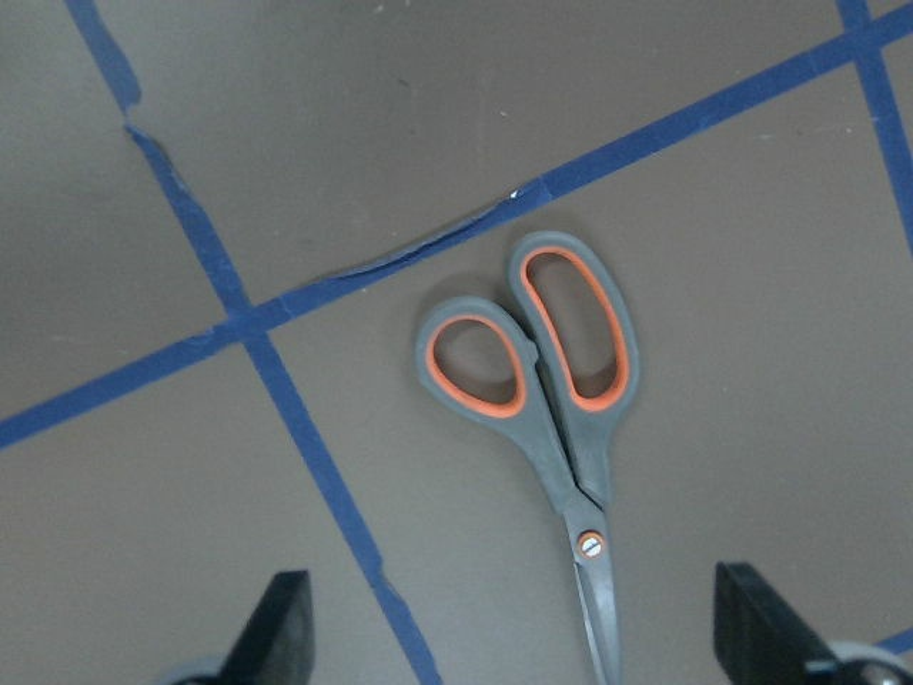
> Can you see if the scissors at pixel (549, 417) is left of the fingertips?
no
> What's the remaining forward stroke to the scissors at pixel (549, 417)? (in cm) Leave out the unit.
8.9
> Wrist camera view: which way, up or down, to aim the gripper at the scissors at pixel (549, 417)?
up
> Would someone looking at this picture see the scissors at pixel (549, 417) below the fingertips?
no
